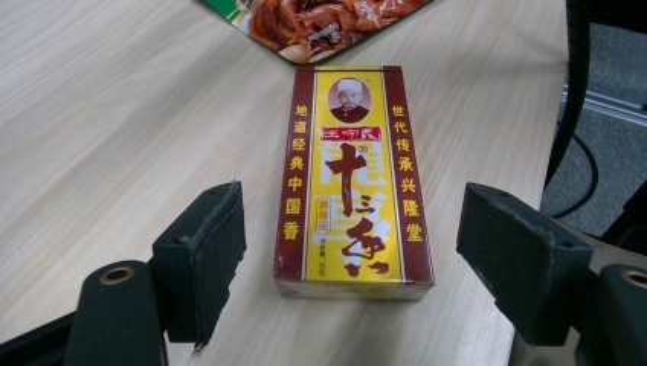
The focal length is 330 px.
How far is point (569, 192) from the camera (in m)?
0.891
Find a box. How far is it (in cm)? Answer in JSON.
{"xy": [351, 255], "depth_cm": 12.2}
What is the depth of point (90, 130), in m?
0.192
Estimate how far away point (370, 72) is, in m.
0.177
